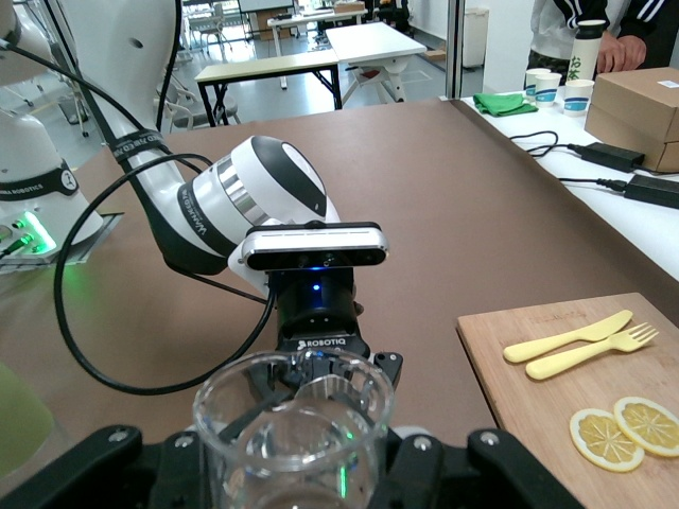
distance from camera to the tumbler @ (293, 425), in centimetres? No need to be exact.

13 centimetres.

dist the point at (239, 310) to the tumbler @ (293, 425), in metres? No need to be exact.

0.49 metres.

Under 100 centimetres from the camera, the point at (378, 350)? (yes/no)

Yes.

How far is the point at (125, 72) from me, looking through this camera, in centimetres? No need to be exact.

35 centimetres.

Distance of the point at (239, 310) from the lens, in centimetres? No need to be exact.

60 centimetres.

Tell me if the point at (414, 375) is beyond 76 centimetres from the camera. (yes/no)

No.

